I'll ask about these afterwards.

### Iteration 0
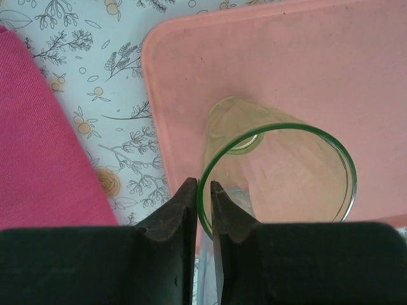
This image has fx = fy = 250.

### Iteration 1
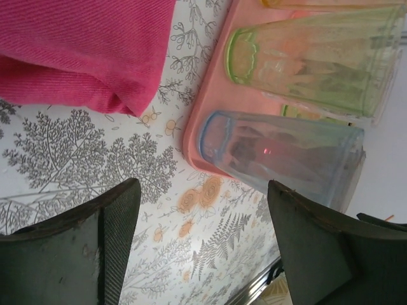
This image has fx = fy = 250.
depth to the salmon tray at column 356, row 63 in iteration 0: 24.1 cm
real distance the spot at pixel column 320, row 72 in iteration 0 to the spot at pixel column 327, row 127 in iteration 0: 5.9 cm
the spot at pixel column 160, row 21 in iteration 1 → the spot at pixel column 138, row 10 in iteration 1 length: 1.7 cm
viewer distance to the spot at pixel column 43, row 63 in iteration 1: 11.5 cm
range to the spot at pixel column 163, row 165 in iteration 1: 24.1 cm
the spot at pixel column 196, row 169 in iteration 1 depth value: 25.7 cm
